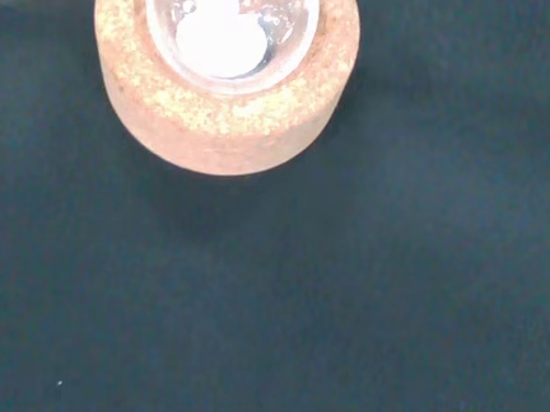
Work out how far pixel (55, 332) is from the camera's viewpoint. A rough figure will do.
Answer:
~22 centimetres.
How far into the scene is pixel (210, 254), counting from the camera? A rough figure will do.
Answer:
~24 centimetres.
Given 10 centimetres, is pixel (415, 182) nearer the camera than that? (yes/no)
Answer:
No.
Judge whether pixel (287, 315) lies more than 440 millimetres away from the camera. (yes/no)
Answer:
No.
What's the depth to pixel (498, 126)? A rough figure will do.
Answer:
~26 centimetres.
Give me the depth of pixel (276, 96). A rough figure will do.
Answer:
~23 centimetres.
